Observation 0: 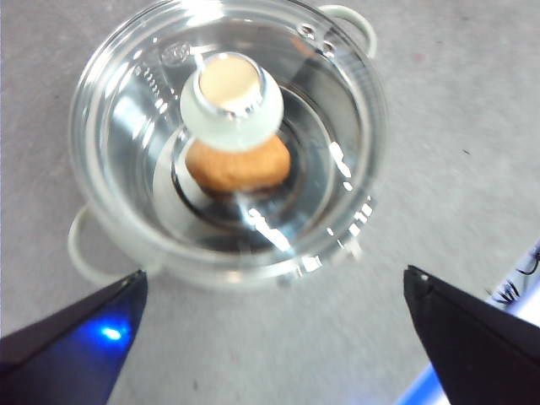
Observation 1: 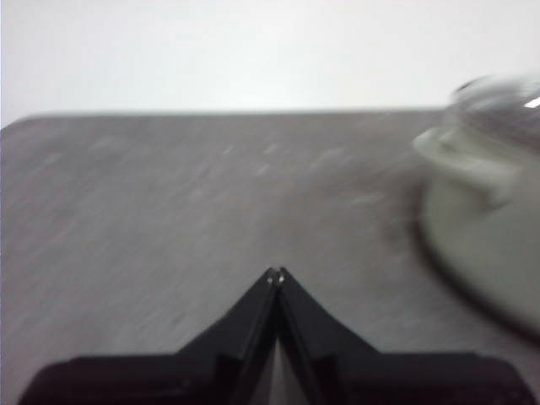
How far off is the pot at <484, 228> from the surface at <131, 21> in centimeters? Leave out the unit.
63.7

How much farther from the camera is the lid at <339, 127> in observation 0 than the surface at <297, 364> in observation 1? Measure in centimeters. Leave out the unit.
27.3

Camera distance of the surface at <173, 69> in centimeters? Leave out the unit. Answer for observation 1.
69.3

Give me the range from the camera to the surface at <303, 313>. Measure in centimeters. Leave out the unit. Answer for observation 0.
40.4

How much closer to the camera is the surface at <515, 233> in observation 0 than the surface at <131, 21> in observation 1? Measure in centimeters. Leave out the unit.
21.2

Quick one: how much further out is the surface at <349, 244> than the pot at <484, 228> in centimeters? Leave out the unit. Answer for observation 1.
10.8

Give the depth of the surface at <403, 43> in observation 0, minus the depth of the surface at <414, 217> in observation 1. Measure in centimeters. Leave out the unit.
8.4

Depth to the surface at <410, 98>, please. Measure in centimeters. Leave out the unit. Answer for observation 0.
47.3

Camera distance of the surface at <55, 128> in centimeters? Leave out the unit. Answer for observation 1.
64.1

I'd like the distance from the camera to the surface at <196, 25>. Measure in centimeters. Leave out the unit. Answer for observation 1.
66.3

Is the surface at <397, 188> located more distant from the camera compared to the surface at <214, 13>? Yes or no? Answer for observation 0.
Yes.

